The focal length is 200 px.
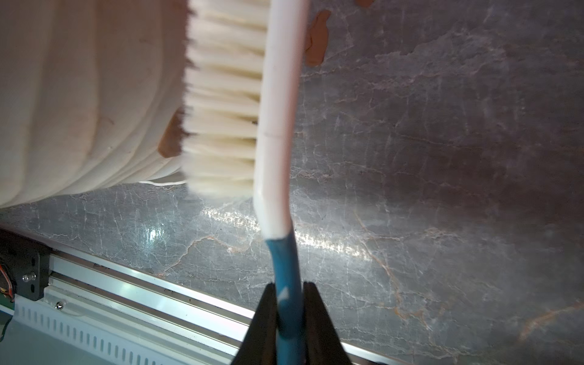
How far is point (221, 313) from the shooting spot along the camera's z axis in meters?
0.23

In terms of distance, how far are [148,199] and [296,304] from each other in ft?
0.76

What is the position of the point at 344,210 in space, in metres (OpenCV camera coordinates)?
(0.054, 0.028, 0.196)

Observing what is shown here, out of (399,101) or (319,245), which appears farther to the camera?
(319,245)

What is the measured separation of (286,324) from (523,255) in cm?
22.7

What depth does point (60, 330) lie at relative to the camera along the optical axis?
0.894 feet

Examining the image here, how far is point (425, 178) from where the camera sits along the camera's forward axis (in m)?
0.18

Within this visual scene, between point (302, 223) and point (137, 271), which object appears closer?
point (302, 223)

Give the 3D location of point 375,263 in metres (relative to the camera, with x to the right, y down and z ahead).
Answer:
(0.084, 0.074, 0.196)

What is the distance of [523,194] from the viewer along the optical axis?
0.17m

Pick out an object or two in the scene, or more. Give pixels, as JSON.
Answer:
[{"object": "white brush", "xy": [277, 126]}]

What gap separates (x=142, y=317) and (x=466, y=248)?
14.09 inches

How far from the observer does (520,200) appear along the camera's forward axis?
0.17 meters

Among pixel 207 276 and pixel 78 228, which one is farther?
pixel 78 228

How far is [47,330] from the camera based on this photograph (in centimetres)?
27.7

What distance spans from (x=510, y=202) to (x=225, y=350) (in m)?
0.31

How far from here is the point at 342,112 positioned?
18.7cm

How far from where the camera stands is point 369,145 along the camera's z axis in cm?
18.6
